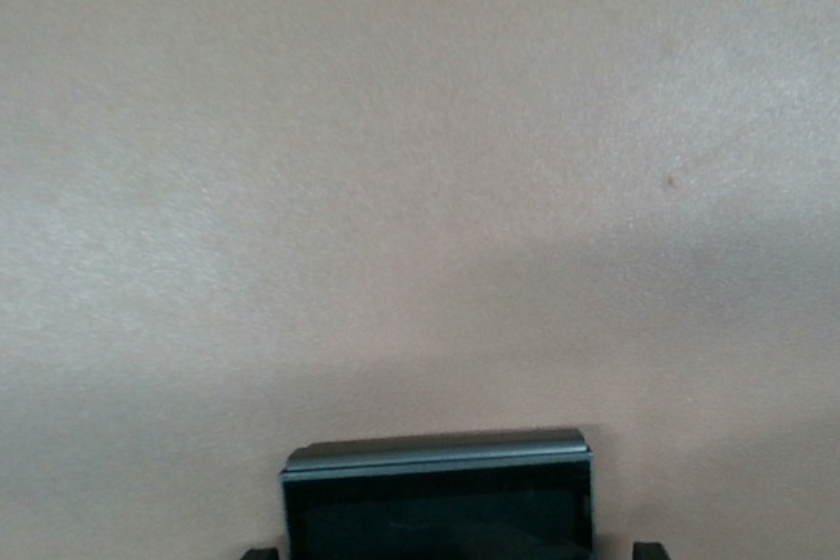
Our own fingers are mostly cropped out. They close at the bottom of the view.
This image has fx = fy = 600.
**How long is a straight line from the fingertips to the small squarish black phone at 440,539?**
3.0 centimeters

